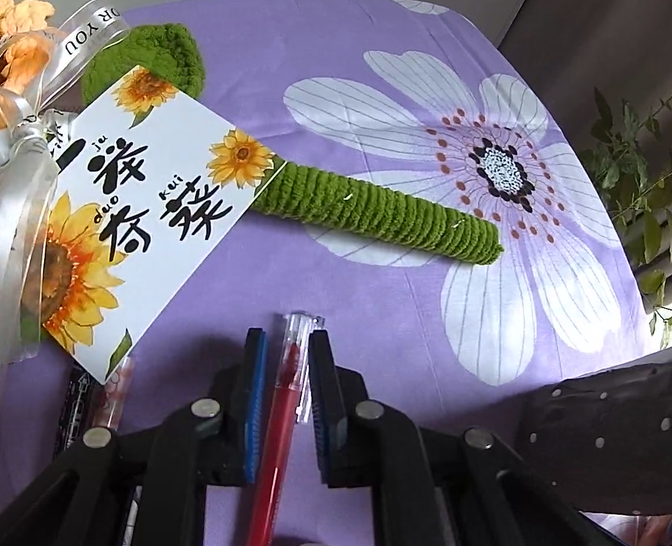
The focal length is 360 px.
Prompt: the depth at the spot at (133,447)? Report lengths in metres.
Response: 0.067

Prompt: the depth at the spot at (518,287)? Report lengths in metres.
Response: 0.173

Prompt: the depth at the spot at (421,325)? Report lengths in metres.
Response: 0.153

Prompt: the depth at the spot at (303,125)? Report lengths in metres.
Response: 0.177

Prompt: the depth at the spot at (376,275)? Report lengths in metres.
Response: 0.157

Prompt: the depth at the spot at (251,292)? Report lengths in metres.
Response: 0.141

